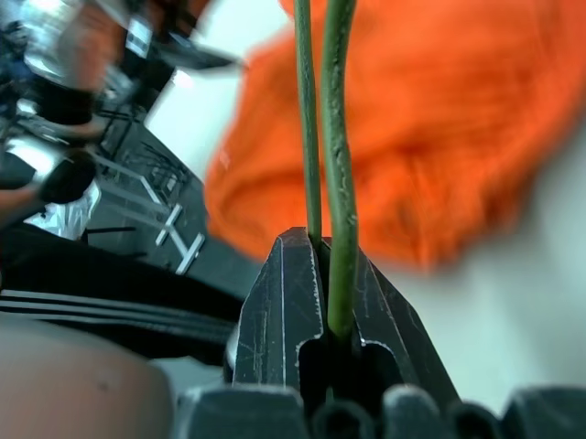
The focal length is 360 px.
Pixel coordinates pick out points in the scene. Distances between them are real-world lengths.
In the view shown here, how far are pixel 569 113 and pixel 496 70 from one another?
4.8 centimetres

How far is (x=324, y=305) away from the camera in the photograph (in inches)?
2.50

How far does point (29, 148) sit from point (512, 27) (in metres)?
0.410

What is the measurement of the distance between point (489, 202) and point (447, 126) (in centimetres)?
5.3

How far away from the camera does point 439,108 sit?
212 millimetres

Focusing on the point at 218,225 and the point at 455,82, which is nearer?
the point at 455,82

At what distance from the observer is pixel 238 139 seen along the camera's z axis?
0.373m

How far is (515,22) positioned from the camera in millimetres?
198

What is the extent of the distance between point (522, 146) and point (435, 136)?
0.047m

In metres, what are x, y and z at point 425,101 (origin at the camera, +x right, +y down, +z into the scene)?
(0.082, -0.070, 0.220)

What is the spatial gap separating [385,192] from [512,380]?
113 mm

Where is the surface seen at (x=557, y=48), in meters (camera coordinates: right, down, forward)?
(0.134, -0.085, 0.181)

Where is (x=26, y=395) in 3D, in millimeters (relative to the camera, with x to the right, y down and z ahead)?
(-183, 124, 248)

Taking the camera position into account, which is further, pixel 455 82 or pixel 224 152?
pixel 224 152

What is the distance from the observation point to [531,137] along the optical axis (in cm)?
17.2

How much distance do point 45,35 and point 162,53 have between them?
10.5 centimetres

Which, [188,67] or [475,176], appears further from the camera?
[188,67]

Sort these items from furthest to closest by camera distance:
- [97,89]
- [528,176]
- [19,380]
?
[97,89], [19,380], [528,176]

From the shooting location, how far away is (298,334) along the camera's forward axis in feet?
0.187

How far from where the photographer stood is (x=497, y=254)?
0.578 ft

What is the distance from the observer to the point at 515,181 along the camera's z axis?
0.175m

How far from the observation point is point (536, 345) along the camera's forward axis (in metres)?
0.157

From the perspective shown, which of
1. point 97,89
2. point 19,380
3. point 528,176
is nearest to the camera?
point 528,176
